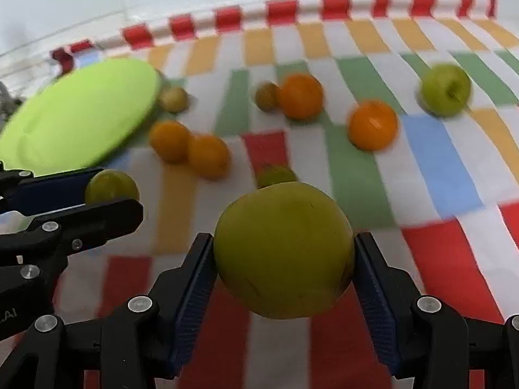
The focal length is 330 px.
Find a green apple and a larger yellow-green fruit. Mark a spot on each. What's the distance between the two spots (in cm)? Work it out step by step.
Green apple: pixel (446, 86), depth: about 25.5 cm
Larger yellow-green fruit: pixel (283, 245), depth: about 9.6 cm
Gap across the image: about 16.0 cm
Depth gap = 25.5 - 9.6 = 15.9 cm
Distance = sqrt(gap across the image^2 + depth gap^2) = sqrt(16.0^2 + 15.9^2) = 22.6 cm
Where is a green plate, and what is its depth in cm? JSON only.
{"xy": [66, 128], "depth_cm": 31.8}
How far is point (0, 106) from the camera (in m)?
0.37
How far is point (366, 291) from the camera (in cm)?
9.1
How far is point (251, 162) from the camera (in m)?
0.26
